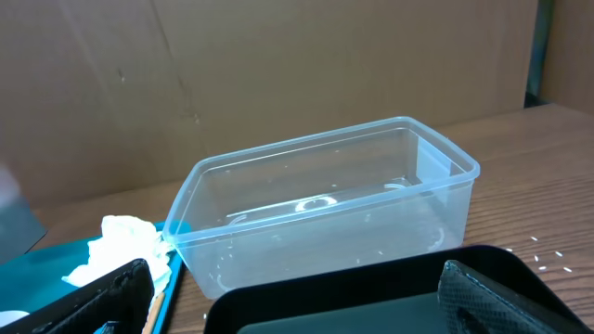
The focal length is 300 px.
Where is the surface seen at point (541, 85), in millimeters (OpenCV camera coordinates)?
(503, -163, 606)

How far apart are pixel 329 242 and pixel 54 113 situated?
59.6 centimetres

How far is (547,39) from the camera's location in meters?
0.564

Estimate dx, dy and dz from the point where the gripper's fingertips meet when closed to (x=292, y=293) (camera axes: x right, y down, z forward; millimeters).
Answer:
(-1, 84, 184)

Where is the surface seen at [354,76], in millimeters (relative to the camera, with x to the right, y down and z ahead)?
(113, -169, 571)

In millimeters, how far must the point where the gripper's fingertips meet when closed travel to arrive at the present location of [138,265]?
46

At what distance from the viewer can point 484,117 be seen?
617 millimetres

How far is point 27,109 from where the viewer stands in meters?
0.568

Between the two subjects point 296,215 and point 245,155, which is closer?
point 296,215

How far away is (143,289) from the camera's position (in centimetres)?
9.0

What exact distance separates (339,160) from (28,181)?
0.665 metres

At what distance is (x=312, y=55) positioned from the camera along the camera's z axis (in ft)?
1.802

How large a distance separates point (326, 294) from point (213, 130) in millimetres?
424

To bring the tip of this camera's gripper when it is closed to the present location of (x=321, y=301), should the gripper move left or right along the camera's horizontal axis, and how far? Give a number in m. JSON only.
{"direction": "right", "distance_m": 0.026}

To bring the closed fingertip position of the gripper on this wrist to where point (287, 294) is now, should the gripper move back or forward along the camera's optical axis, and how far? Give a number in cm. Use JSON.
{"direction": "forward", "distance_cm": 18.4}

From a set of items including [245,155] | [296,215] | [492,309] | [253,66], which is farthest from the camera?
[253,66]

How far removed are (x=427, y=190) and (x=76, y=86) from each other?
0.618 metres

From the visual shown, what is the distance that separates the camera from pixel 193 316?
31.5cm

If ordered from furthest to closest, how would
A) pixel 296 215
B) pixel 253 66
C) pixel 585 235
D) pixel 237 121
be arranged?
pixel 237 121 > pixel 253 66 > pixel 585 235 > pixel 296 215

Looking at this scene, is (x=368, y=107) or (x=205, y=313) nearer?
(x=205, y=313)

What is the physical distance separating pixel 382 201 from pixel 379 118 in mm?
373

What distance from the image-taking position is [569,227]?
12.55 inches

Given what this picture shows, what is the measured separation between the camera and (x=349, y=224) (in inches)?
11.28

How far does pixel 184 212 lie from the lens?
1.110 feet

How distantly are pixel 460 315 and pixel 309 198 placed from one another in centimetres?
38.8

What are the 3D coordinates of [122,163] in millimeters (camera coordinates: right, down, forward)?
(-360, -4, 630)

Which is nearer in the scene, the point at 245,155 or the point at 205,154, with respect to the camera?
the point at 245,155
